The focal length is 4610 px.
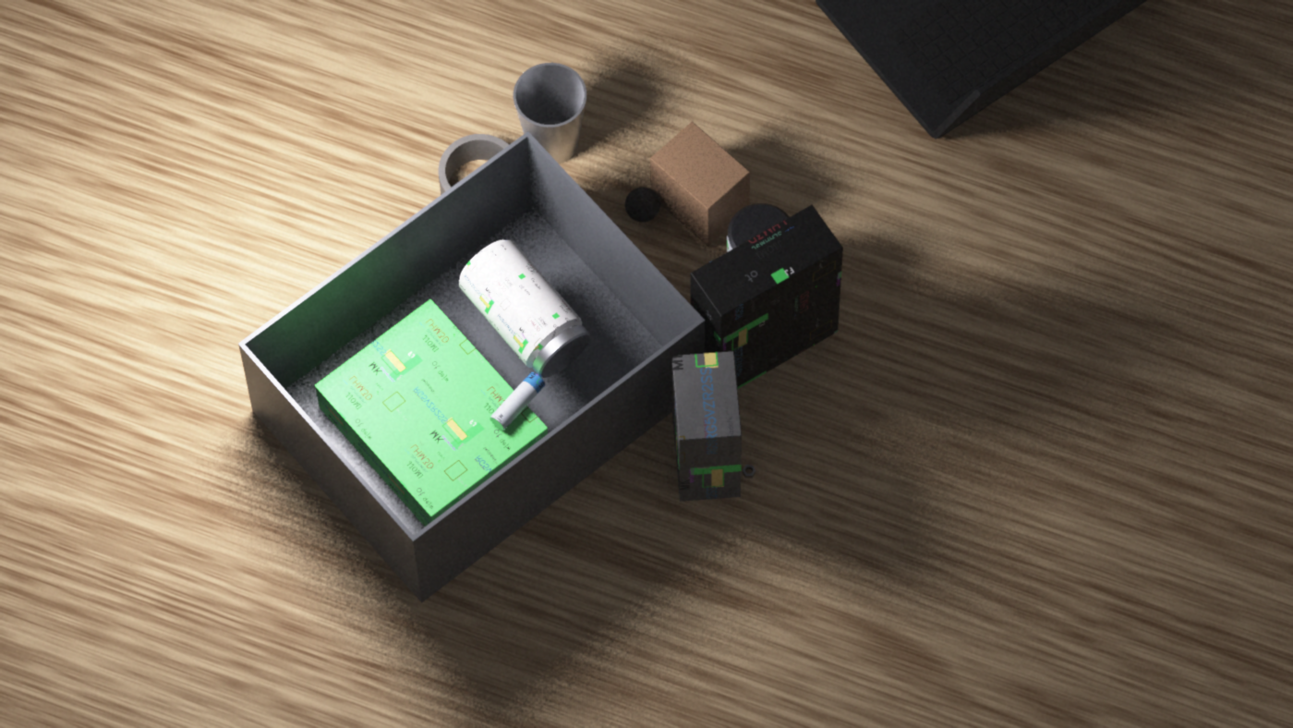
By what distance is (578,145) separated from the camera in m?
5.23

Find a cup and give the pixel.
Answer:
(551, 107)

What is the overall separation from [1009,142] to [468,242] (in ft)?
2.05

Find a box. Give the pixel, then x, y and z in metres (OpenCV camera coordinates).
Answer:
(771,295), at (0.134, -0.074, 4.930)

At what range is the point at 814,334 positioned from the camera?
5.09m

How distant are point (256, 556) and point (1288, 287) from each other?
118.4 centimetres

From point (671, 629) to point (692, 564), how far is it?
0.258 feet

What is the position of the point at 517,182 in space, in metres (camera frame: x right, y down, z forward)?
(-0.143, -0.201, 5.113)

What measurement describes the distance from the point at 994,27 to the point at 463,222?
667 millimetres

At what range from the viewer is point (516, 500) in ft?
16.26

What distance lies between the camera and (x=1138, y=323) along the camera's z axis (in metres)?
5.12

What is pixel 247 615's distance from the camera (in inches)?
196.22

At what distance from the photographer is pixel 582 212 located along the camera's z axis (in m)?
5.05

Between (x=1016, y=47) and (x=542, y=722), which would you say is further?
(x=1016, y=47)

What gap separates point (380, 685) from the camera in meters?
4.95

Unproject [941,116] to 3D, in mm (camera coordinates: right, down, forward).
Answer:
(334, -280, 5224)

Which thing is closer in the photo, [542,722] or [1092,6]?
[542,722]

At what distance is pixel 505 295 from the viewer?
499.5 cm
